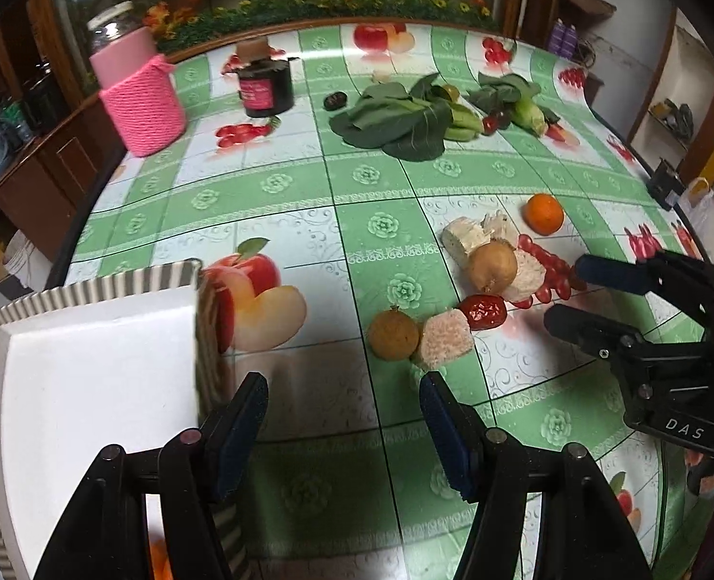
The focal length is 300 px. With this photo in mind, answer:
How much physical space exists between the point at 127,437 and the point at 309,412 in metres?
0.10

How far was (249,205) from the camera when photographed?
197 millimetres

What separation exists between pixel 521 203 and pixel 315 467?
23.2 centimetres

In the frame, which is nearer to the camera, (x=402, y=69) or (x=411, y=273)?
(x=411, y=273)

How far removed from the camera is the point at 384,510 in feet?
0.35

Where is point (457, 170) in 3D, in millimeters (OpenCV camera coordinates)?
(84, -99, 221)

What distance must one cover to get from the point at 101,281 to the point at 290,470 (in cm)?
14.1

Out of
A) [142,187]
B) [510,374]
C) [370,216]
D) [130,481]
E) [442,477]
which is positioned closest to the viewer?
[130,481]

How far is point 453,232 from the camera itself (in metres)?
0.16

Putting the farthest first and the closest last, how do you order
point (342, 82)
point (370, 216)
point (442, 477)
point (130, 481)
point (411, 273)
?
point (342, 82)
point (370, 216)
point (411, 273)
point (442, 477)
point (130, 481)

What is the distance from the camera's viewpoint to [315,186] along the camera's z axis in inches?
8.11

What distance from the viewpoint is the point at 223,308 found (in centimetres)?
15.7

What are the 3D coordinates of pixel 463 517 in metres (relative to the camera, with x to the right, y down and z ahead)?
(0.052, 0.107, 0.103)

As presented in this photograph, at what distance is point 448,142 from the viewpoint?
9.61 inches

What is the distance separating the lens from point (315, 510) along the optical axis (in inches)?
4.20

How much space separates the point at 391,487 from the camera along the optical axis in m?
0.11

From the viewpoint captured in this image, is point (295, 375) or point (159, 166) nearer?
point (295, 375)

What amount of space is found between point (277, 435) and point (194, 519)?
0.279ft

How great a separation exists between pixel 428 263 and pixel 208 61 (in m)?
0.43

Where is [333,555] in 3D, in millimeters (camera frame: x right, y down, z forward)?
(-9, 120, 94)

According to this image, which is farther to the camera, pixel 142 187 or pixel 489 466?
pixel 142 187

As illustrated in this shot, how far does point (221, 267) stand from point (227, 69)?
0.35m

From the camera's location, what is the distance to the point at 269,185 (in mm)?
207
